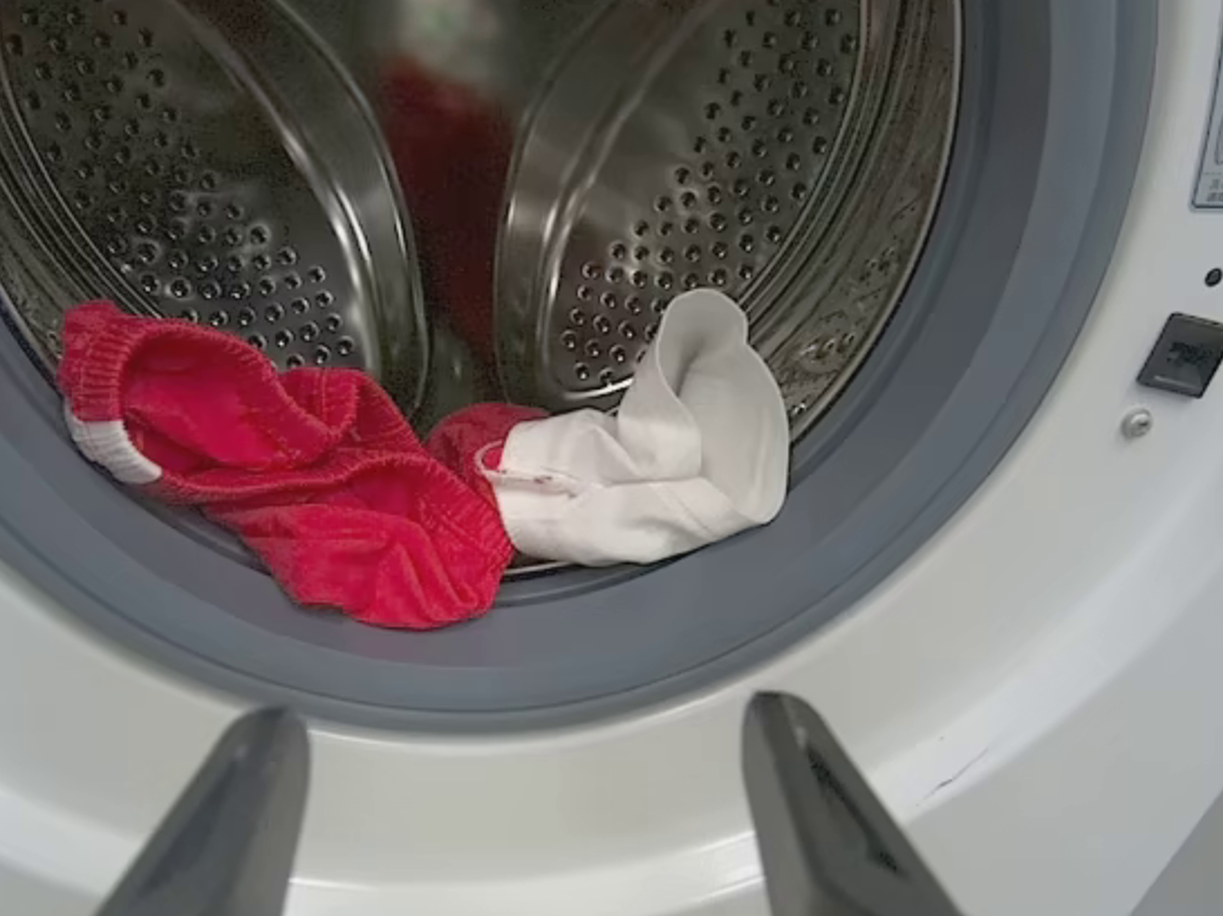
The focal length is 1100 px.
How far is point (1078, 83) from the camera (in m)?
0.247
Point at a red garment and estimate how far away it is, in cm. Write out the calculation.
Position in the image: (274, 449)
Opposite edges: (72, 420), (504, 531)
Size in the image = sqrt((504 - 72)^2 + (531 - 420)^2) = 446 px
Actual size ≈ 13.4 cm
Depth = focal length * actual size / size in the image = 1100 * 13.4 / 446 = 33.0 cm
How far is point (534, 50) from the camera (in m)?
0.493
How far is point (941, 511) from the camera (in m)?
0.308
